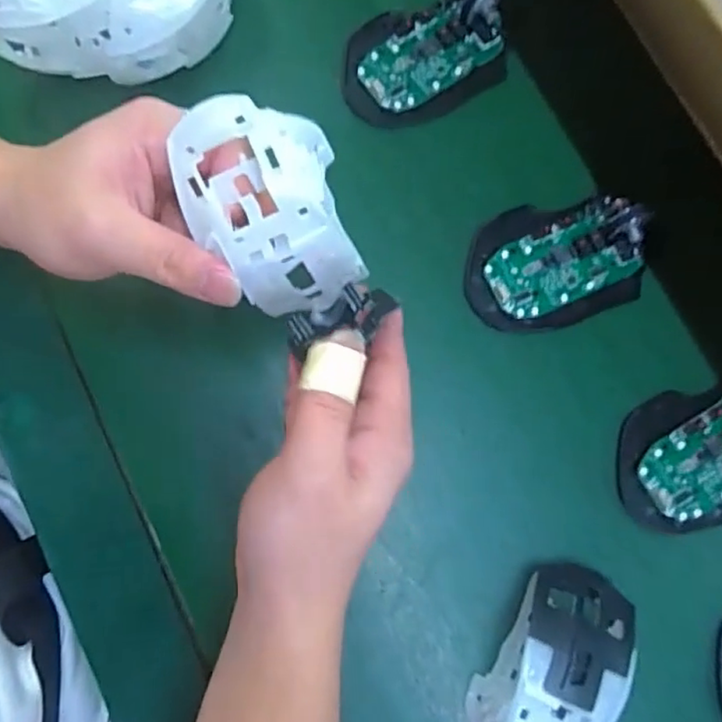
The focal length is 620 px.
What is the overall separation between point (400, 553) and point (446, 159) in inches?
9.35

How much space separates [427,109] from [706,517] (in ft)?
0.94

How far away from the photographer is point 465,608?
0.32 m

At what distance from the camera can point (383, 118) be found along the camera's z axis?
0.38 m

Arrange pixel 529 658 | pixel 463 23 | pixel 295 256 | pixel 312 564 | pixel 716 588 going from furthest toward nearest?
pixel 463 23, pixel 716 588, pixel 529 658, pixel 295 256, pixel 312 564

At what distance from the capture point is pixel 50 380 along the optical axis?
0.34 meters

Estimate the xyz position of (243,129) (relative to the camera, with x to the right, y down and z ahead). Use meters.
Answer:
(-0.045, -0.088, 0.239)

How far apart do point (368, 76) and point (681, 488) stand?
0.988 feet

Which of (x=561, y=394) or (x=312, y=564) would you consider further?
(x=561, y=394)

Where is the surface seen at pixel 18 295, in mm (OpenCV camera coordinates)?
(-187, -35, 335)

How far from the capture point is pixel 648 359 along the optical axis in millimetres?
359

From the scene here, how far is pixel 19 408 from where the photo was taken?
339 millimetres

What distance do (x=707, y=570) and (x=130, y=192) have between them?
351 millimetres

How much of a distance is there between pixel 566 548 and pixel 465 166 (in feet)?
0.76

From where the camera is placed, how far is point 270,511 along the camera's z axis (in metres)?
0.23

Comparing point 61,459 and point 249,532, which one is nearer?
point 249,532

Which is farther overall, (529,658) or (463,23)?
(463,23)

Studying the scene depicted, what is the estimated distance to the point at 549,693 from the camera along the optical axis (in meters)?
0.28

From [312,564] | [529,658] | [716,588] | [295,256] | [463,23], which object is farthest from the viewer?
[463,23]

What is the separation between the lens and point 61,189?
10.08 inches

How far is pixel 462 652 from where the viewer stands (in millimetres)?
316

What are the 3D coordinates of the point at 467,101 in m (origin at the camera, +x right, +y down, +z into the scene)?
(0.066, -0.161, 0.393)

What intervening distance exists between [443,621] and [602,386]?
159 millimetres
